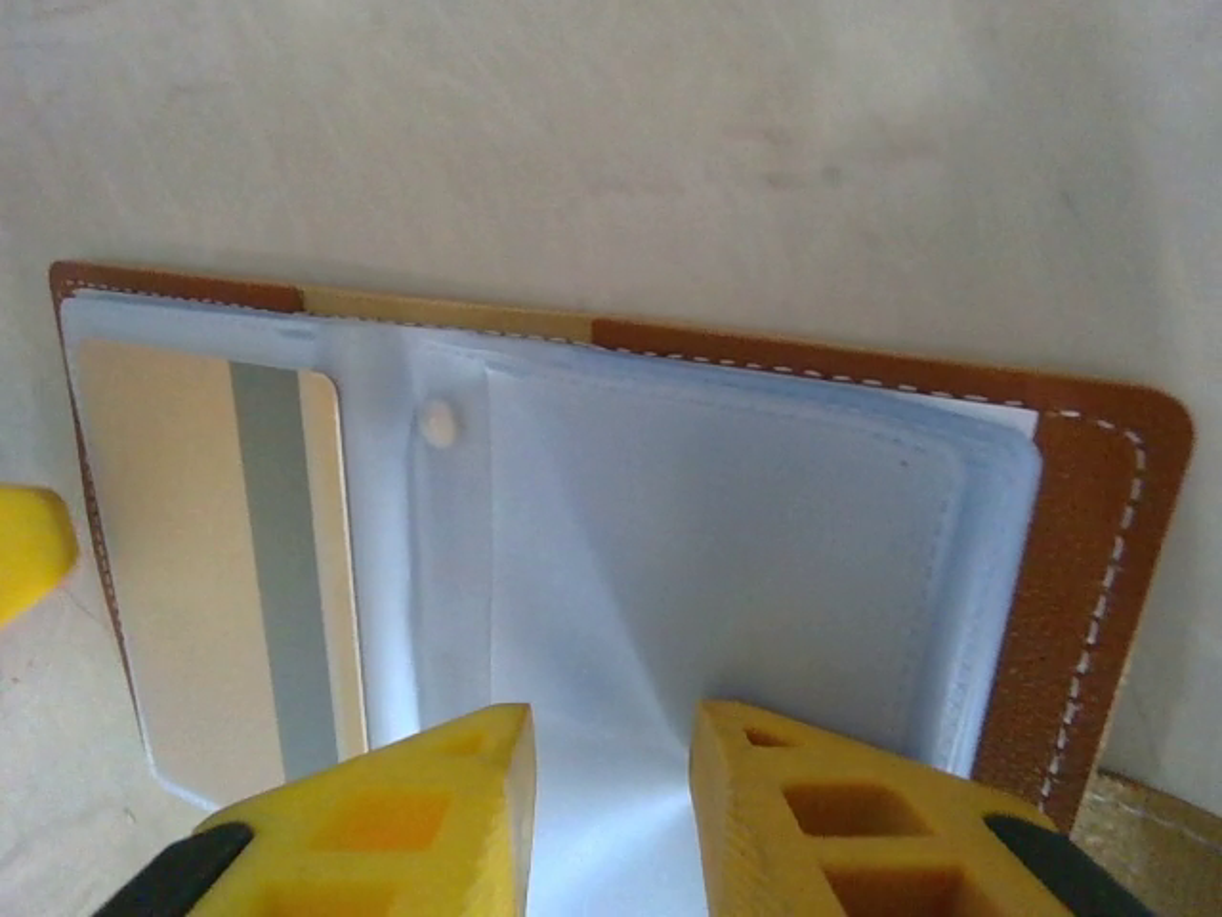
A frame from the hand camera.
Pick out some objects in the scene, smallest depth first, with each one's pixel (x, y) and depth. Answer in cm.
- brown leather wallet: [1116, 455], 6.9 cm
- beige plastic card: [218, 482], 12.3 cm

